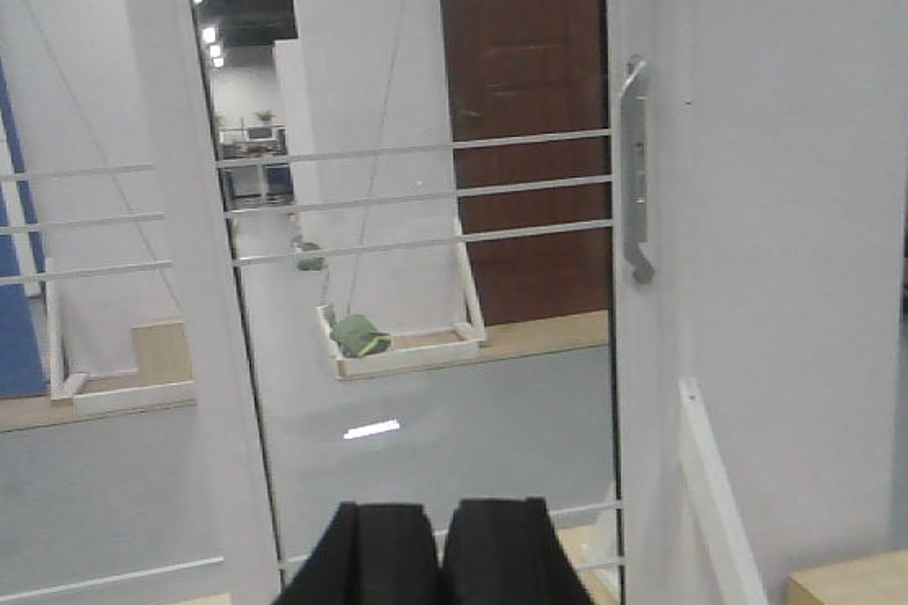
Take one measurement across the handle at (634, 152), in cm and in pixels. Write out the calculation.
True size: about 33.1 cm
Endpoints: (632, 57), (639, 282)
Apparent size = sqrt((639 - 632)^2 + (282 - 57)^2) = 225 px
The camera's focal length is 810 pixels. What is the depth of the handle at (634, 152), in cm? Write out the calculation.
Depth = focal length * true size / apparent size = 810 * 33.1 / 225 = 119.2 cm
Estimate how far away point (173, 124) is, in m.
1.08
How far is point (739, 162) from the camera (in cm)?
126.6
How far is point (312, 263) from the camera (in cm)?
116.5
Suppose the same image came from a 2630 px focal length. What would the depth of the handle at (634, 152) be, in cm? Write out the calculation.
Depth = focal length * true size / apparent size = 2630 * 33.1 / 225 = 386.9 cm
